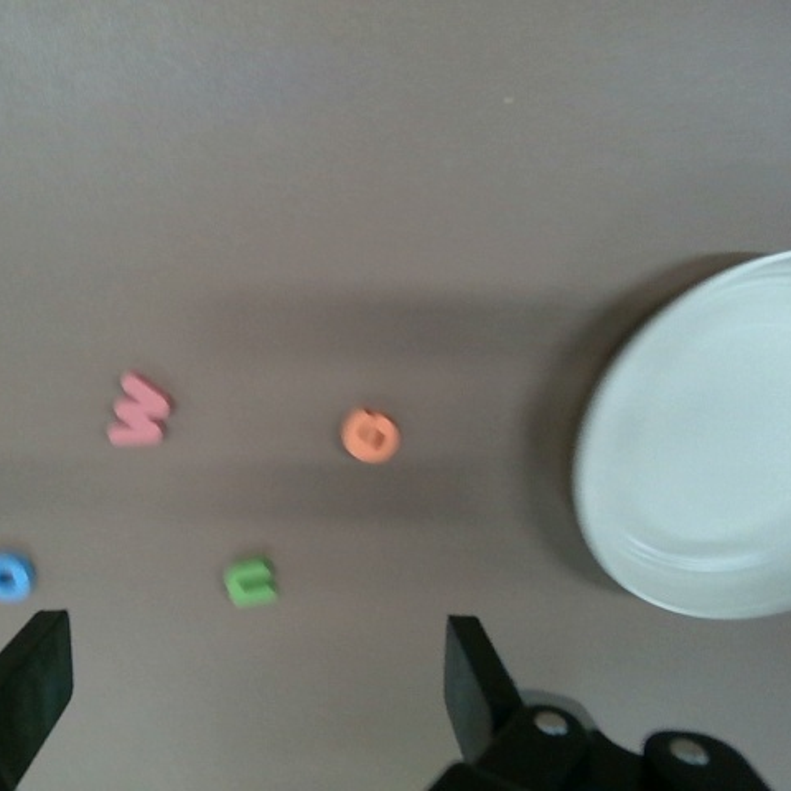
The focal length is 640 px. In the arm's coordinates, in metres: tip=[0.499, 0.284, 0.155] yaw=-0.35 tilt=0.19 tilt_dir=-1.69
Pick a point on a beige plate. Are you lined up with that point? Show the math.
Beige plate: at (722, 445)
Where the gripper would land: (266, 420)
Offset right in the picture ≈ 0.239 m
Offset up in the picture ≈ -0.019 m
Picture right, in the arm's axes = (cos(yaw), sin(yaw)) = (cos(-0.35), sin(-0.35)) = (0.939, -0.343)
Picture up, in the arm's axes = (-sin(yaw), cos(yaw)) = (0.343, 0.939)
Move = offset right × picture right + offset up × picture up = 0.239 × (0.939, -0.343) + (-0.019) × (0.343, 0.939) = (0.218, -0.100) m
New position = tip + move = (0.499, 0.284) + (0.218, -0.100) = (0.717, 0.184) m
Length of the move = √(0.218² + (-0.100)²) = 0.240 m
Lined up (within 0.02 m)? 0.240 ≥ 0.02, so no
